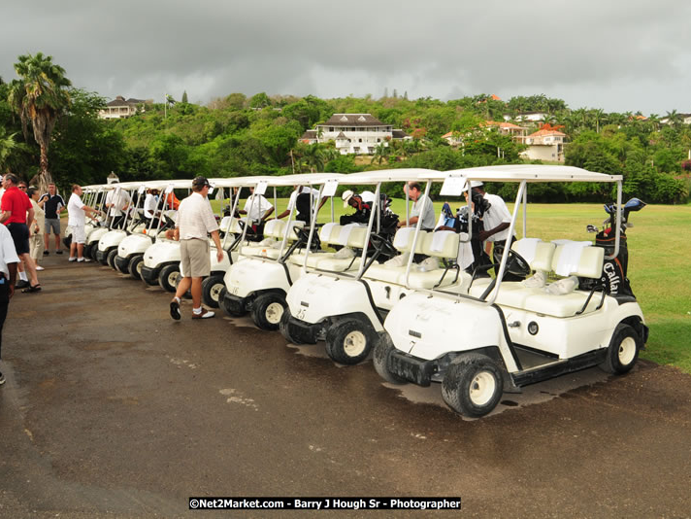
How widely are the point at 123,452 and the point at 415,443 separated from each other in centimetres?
207

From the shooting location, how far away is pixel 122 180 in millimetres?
54824

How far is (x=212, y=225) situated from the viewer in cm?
866

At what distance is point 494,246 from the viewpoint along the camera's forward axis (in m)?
6.52

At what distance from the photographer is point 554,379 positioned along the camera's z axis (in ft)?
20.1

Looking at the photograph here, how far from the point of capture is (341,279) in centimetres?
709

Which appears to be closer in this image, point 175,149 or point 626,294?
point 626,294

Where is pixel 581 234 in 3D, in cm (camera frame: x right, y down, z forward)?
(871, -91, 2345)

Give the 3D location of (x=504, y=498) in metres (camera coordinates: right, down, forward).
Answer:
(0.94, 1.41, 3.79)

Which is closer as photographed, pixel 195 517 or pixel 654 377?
pixel 195 517

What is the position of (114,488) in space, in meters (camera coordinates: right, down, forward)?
(-1.44, 1.42, 4.01)

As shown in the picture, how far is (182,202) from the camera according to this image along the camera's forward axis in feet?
28.3

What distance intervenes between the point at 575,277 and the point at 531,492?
2838 mm

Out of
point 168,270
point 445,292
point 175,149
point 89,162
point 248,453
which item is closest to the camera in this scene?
point 248,453

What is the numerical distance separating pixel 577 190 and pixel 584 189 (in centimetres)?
170

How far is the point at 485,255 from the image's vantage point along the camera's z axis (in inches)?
311

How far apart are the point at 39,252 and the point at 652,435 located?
1268cm

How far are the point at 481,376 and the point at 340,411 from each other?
1.19 metres

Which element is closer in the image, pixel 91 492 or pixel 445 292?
pixel 91 492

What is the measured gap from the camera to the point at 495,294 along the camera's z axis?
540 centimetres

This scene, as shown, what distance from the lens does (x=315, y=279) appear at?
281 inches

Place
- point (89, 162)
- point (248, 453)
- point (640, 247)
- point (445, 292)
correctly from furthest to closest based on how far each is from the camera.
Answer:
point (89, 162) → point (640, 247) → point (445, 292) → point (248, 453)

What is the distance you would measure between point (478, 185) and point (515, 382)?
300 centimetres
